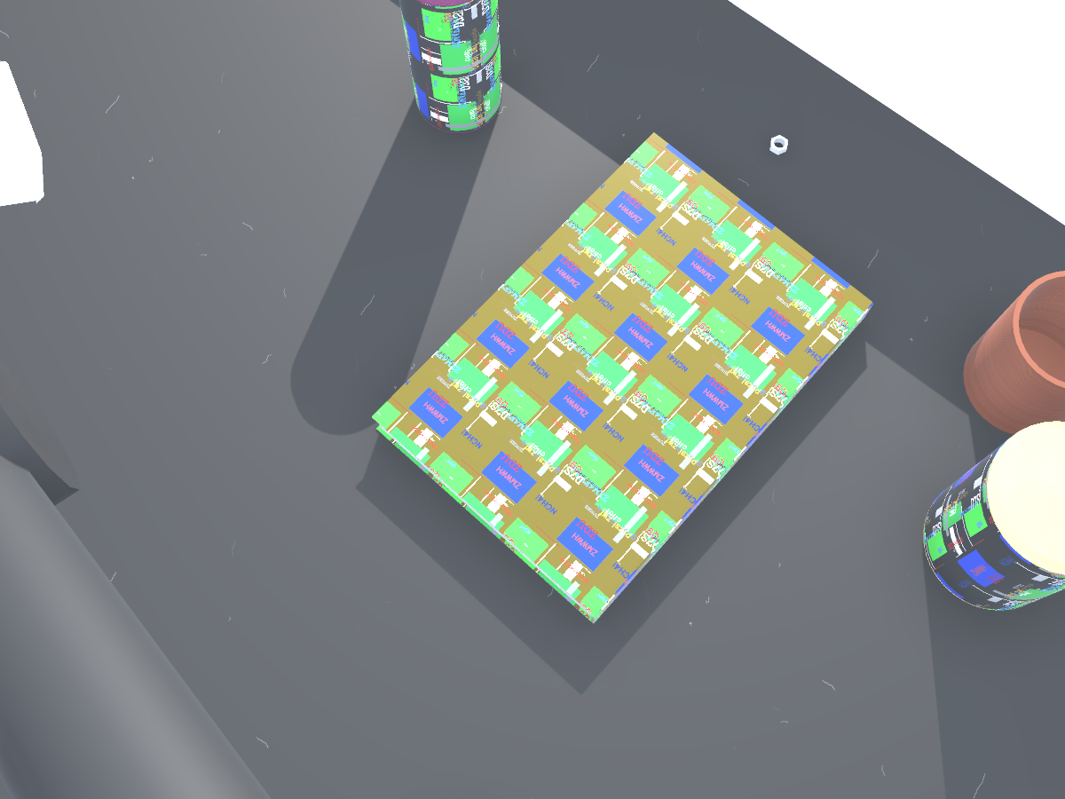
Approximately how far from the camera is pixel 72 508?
690 millimetres

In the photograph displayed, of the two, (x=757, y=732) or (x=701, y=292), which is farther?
(x=701, y=292)

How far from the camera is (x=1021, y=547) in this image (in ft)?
1.881

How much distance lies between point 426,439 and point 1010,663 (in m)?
0.333

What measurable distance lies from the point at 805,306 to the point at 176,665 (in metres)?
0.395

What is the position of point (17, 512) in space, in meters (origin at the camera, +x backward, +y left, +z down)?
(-0.383, 0.158, 0.035)

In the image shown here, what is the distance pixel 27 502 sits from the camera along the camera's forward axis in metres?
0.391

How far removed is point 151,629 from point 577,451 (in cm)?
24.8

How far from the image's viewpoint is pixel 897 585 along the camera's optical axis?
2.218ft

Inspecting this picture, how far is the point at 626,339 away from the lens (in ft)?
2.286

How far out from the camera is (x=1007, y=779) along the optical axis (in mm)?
644

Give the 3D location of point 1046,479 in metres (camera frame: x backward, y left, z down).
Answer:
(-0.581, -0.239, 0.037)

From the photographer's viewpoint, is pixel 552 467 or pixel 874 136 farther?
pixel 874 136

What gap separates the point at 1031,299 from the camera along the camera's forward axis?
67.4 centimetres

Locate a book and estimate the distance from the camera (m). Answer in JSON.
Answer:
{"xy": [621, 373], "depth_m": 0.691}

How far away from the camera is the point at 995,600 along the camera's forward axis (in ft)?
2.119

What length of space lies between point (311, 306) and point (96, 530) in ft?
0.568

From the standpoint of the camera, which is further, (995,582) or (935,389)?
(935,389)
